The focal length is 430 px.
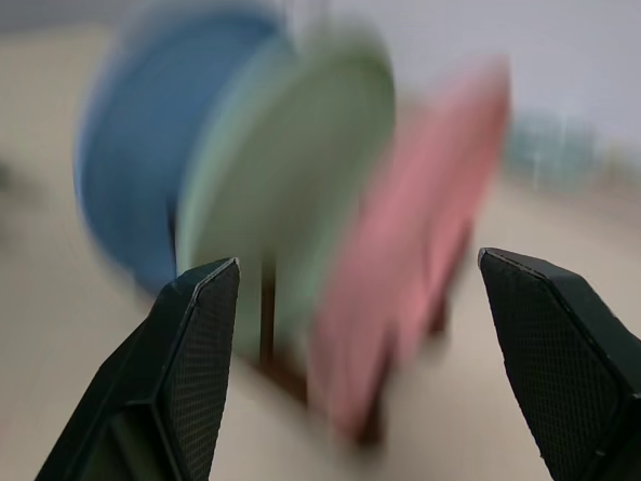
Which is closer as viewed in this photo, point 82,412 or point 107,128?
point 82,412

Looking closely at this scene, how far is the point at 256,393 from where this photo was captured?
249 mm

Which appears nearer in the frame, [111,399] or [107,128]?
[111,399]

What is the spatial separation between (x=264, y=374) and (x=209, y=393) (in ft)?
0.622

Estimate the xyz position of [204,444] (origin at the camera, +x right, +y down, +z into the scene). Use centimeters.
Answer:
(-2.0, 3.5, 7.2)

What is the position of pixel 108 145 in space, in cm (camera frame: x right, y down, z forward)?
(-10.9, -4.9, 21.9)

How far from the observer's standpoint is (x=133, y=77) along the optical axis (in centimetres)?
21.8

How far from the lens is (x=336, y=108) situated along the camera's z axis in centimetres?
22.3

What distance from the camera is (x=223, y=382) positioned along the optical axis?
8.7 cm

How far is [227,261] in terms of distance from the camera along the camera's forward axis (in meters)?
0.095

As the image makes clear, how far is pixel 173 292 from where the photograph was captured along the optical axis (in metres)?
0.073

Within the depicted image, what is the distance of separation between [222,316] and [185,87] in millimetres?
180

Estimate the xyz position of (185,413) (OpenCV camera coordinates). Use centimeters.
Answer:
(-2.1, 2.6, 6.4)

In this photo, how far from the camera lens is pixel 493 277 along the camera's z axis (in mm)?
96

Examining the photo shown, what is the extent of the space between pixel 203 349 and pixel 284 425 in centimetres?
18.4

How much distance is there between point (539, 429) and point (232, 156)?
0.462 feet

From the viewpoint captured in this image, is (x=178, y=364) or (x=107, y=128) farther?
(x=107, y=128)

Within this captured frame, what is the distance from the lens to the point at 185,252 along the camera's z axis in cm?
18.2

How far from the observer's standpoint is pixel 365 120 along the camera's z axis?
0.252m
